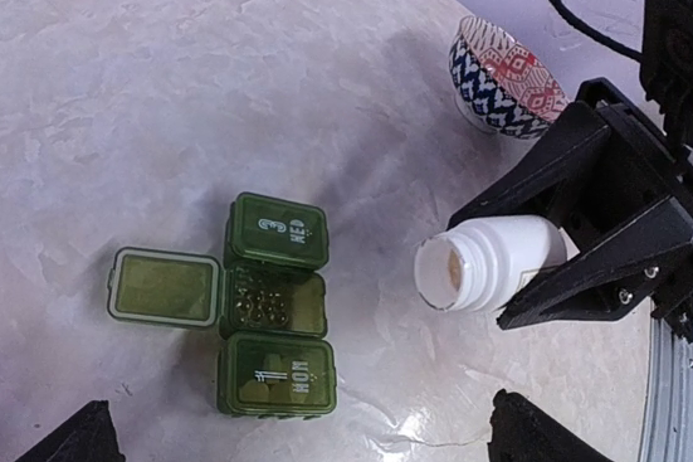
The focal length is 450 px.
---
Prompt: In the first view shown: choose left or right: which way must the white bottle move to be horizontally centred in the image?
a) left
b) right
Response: a) left

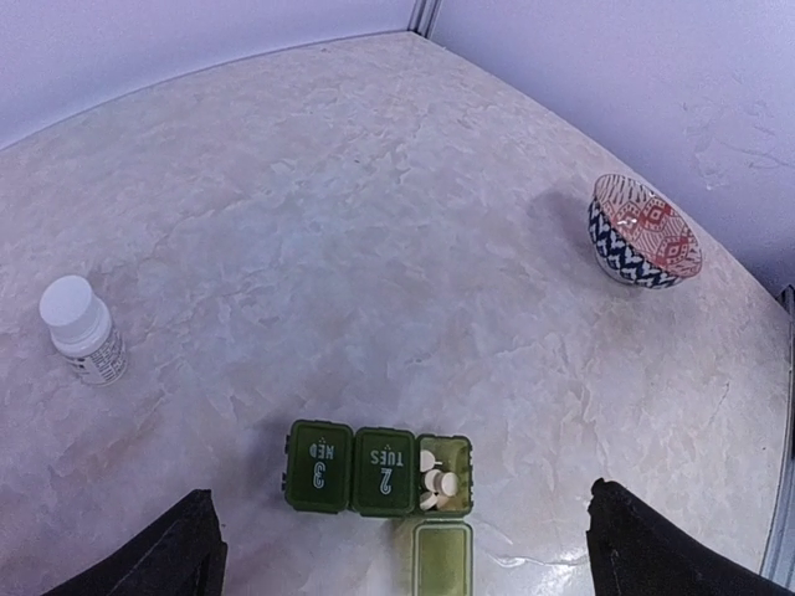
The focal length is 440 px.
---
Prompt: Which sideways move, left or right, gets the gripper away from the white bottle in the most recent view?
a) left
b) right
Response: b) right

